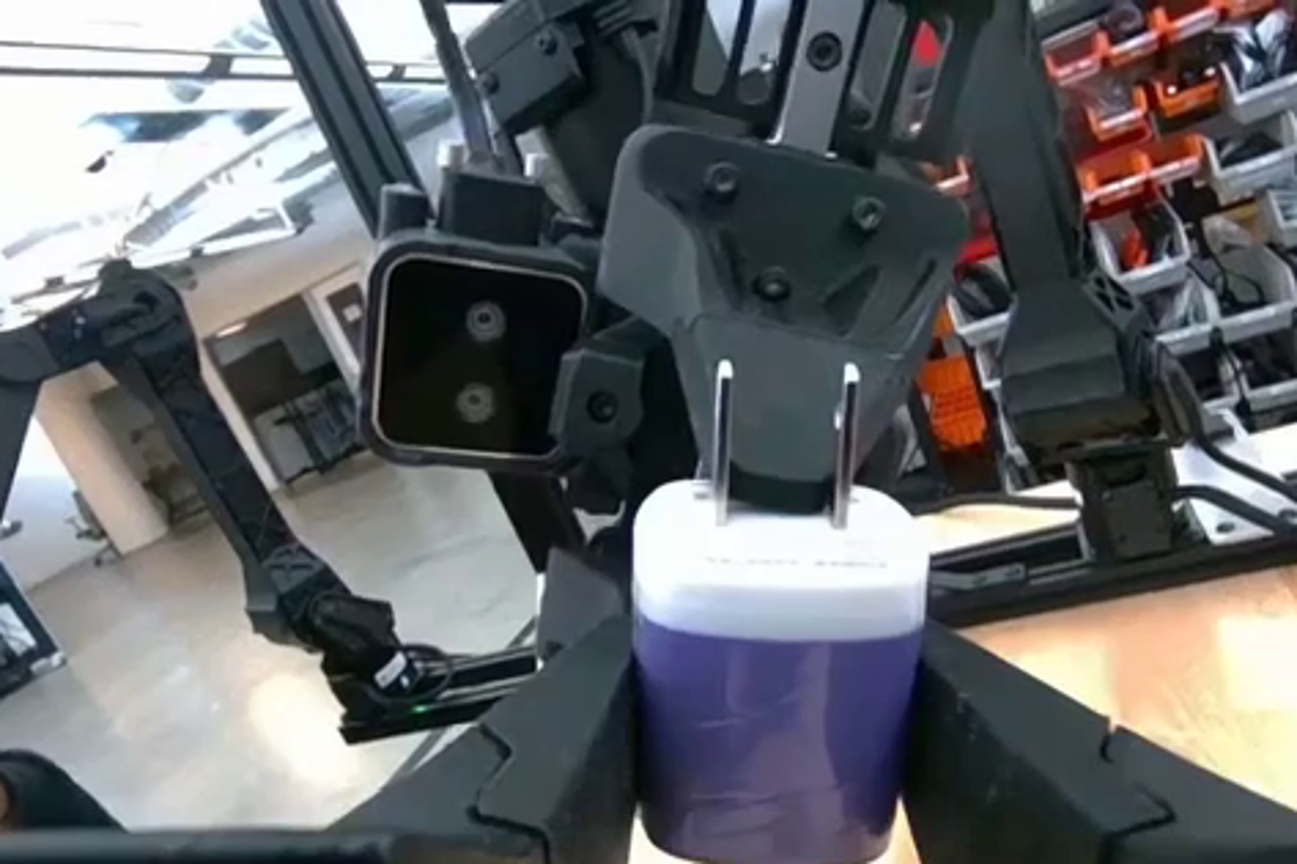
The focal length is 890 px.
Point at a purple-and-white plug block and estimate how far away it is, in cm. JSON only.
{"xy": [771, 684], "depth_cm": 8.5}
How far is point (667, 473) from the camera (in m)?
0.189
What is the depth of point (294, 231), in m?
4.544
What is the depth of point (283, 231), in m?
4.534
